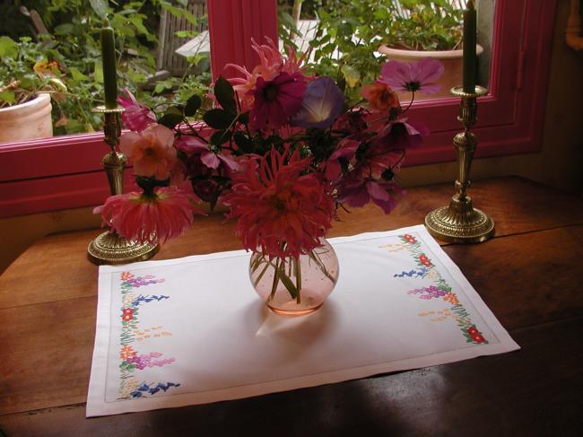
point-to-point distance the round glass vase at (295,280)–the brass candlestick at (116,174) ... 38 cm.
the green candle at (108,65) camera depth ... 146 cm.
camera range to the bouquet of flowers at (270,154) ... 119 cm.
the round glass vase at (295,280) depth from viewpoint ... 136 cm.
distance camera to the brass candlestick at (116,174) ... 155 cm.
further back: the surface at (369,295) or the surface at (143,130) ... The surface at (369,295).
